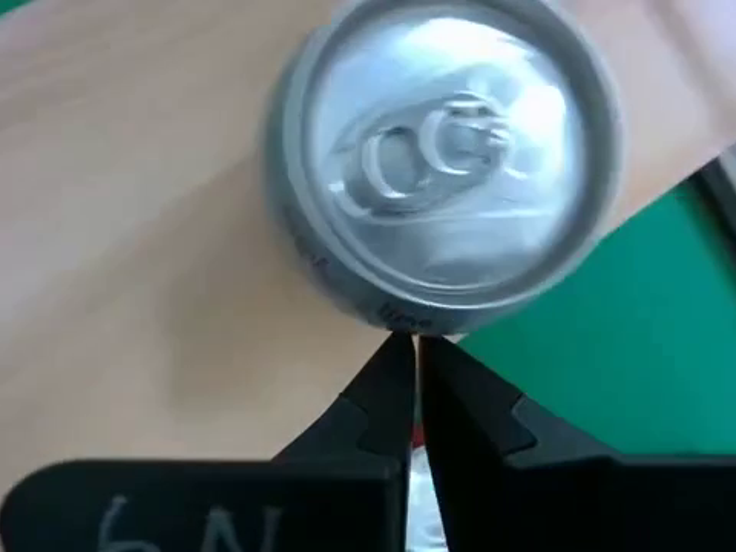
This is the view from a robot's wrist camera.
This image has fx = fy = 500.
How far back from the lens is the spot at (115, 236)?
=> about 0.194 metres
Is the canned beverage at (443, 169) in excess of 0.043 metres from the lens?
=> yes
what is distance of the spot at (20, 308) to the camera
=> about 0.190 metres
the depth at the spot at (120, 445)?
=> about 0.195 metres
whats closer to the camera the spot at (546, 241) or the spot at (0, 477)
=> the spot at (546, 241)
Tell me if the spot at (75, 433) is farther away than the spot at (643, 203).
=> no
